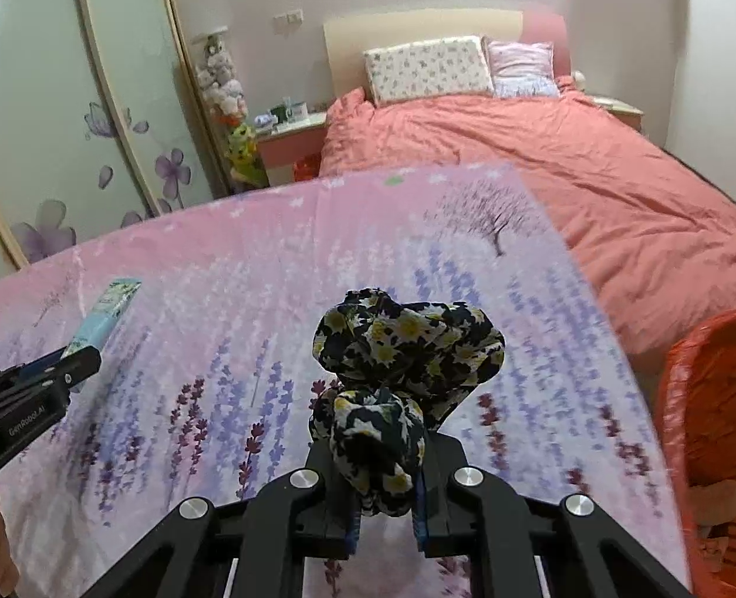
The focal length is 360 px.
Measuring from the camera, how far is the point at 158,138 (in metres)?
1.528

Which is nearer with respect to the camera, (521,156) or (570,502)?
(570,502)

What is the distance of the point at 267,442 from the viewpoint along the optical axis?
18.2cm

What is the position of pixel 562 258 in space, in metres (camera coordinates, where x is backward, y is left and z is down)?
(-0.256, -0.153, -0.034)

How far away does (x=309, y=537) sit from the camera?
6.1 cm

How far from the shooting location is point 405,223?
1.059 ft

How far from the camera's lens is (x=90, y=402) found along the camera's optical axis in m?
0.222

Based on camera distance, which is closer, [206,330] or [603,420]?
[603,420]

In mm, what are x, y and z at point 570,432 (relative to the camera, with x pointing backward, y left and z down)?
(-155, -103, 68)

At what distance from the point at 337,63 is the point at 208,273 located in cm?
196.8

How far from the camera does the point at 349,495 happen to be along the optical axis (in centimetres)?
7.4

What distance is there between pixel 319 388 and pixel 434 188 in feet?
0.843

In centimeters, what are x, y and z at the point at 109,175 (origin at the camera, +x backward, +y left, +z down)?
(-119.8, 111.3, -54.5)

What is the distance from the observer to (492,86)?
1665 millimetres

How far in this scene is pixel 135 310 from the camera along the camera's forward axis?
30.0 centimetres

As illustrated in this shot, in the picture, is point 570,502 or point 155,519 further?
point 155,519

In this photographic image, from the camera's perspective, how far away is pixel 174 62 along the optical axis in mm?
1595

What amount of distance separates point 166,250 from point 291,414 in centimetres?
29.4

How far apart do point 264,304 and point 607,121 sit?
1821 mm

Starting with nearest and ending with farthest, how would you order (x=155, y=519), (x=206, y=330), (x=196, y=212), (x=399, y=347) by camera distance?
(x=399, y=347) → (x=155, y=519) → (x=206, y=330) → (x=196, y=212)

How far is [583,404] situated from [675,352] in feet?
0.337

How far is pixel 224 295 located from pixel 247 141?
6.627ft

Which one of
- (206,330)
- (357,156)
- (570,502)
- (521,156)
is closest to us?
(570,502)
